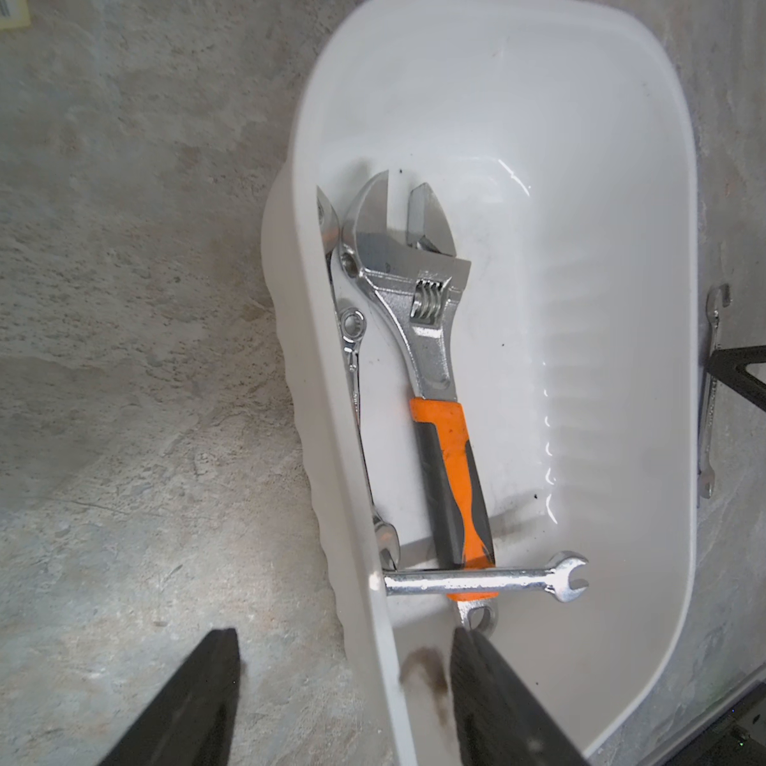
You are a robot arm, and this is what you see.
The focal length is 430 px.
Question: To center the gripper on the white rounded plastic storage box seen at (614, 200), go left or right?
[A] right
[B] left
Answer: A

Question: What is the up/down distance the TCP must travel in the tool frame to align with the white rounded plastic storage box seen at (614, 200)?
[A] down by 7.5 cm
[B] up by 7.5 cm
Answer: B

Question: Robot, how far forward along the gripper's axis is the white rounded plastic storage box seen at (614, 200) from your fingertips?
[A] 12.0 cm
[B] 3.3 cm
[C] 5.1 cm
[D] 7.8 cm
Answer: A

